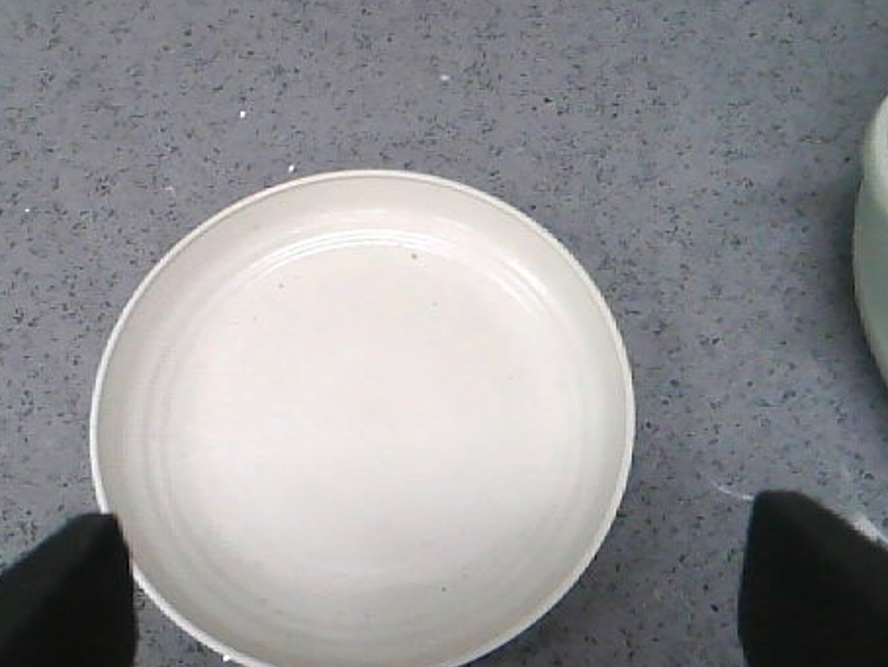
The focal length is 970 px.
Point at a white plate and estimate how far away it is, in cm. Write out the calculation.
Position in the image: (364, 421)
Endpoints: (249, 197), (478, 655)
Size in the image = sqrt((478 - 249)^2 + (655 - 197)^2) = 512 px
Actual size: about 19.4 cm
Depth = focal length * actual size / size in the image = 970 * 19.4 / 512 = 36.8 cm
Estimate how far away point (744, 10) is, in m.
0.467
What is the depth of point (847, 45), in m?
0.456
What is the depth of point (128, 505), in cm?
34.1
